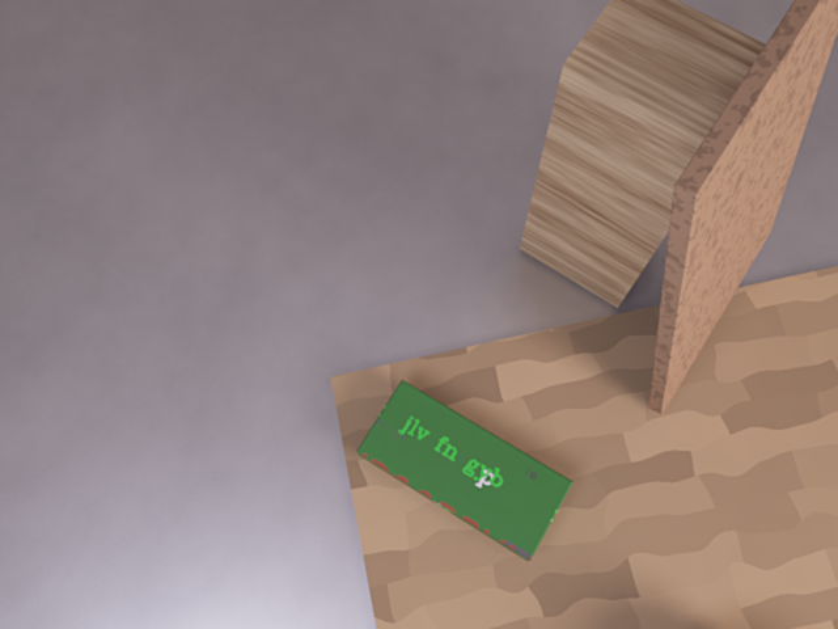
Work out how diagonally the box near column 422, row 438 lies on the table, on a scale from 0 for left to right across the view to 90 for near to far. 32°
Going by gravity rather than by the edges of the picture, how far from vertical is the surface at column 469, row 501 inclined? 90°
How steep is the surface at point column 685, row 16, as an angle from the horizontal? 0°
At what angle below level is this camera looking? 71°
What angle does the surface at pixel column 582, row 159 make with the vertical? 0°
